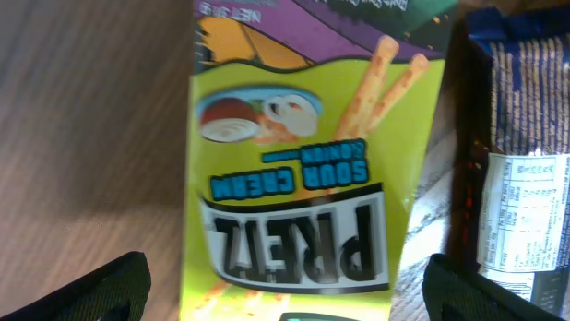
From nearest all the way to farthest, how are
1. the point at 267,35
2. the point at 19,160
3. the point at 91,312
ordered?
the point at 91,312 < the point at 267,35 < the point at 19,160

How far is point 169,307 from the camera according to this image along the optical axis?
14.8cm

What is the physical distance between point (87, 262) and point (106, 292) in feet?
0.308

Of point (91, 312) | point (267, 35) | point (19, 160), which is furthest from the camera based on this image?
point (19, 160)

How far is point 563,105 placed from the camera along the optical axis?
93 mm

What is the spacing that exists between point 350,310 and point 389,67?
85 millimetres

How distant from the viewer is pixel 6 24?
13.0cm

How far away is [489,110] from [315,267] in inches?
3.13

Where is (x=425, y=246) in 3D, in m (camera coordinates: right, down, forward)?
(0.060, 0.037, 0.127)

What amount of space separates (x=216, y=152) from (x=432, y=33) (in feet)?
0.250

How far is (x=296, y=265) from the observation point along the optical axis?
0.106 m

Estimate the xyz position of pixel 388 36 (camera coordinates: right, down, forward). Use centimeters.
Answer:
(3.1, -3.7, 9.0)

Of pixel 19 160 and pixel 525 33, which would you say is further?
pixel 19 160

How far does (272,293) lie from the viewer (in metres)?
0.109

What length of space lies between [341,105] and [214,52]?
0.043 meters

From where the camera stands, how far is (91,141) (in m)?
0.135

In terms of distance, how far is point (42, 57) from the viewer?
0.131 m

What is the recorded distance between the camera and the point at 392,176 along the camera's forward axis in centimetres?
9.8

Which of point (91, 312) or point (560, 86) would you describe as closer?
point (91, 312)

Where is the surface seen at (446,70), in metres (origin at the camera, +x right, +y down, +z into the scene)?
(0.061, -0.034, 0.112)

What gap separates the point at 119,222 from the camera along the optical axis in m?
0.142

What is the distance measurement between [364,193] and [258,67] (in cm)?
5.3

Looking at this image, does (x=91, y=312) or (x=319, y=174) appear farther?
(x=319, y=174)
